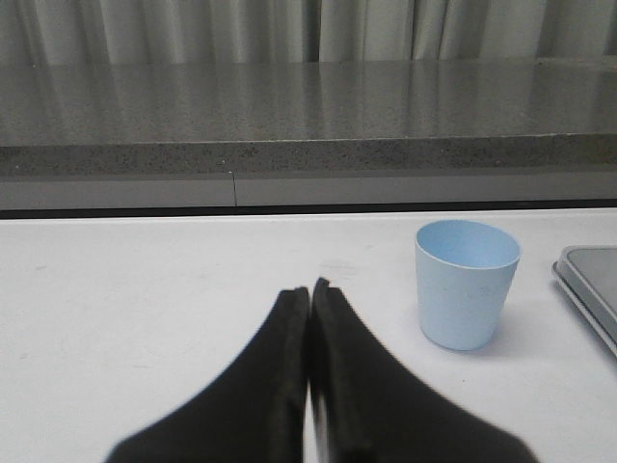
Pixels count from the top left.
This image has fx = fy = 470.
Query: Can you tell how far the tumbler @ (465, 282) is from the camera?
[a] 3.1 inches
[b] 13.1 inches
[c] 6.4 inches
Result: b
